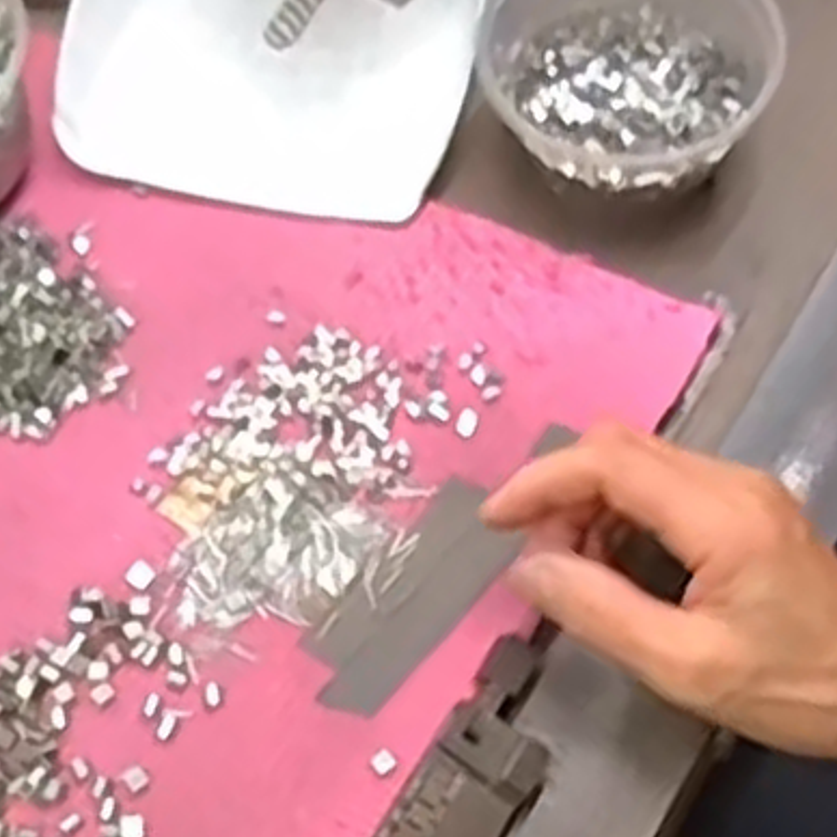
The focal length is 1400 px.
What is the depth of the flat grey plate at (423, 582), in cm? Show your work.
Endpoints: (480, 522), (319, 701)
Actual size ≈ 7.9 cm
Size in pixels = √((480 − 319)² + (701 − 522)²) = 241 px
Depth = focal length × actual size ÷ size in pixels = 1400 × 7.9 ÷ 241 = 45.9 cm
